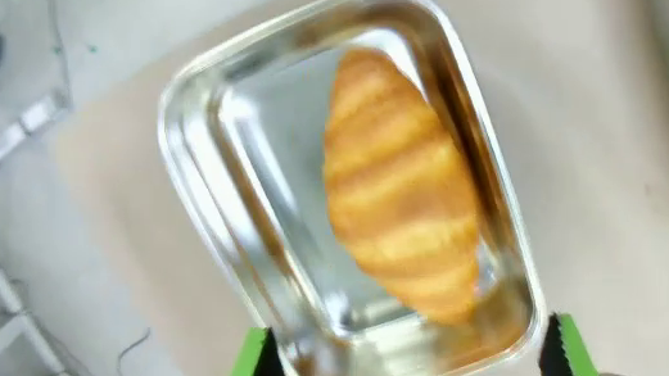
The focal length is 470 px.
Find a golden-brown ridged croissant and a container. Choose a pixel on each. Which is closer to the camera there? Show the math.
Golden-brown ridged croissant: at (403, 204), depth: about 18.5 cm
Container: at (243, 114), depth: about 22.5 cm
Comparison: 18.5 < 22.5
Closer: golden-brown ridged croissant
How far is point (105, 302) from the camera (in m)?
1.247
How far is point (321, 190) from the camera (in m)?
0.242
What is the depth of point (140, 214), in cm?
24.9
